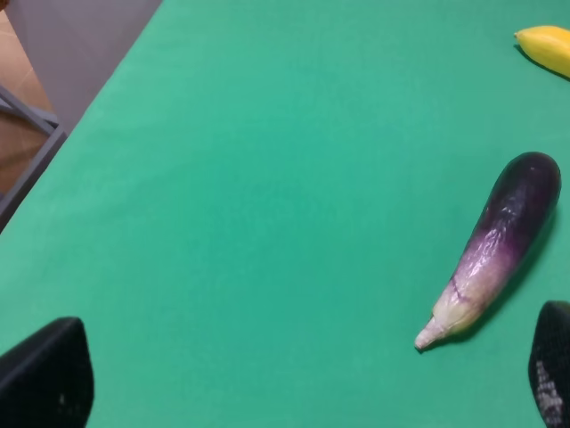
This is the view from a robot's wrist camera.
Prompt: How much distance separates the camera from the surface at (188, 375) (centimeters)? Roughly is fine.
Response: Roughly 33 centimeters from the viewpoint.

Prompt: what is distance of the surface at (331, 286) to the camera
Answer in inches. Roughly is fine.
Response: About 14 inches.

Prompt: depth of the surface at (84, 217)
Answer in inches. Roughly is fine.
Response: That's 15 inches.

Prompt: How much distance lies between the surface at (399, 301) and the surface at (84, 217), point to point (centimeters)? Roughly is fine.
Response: Around 23 centimeters.

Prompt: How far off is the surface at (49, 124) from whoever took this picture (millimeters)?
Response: Around 1415 millimeters.

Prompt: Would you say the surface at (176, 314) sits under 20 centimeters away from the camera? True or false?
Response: false

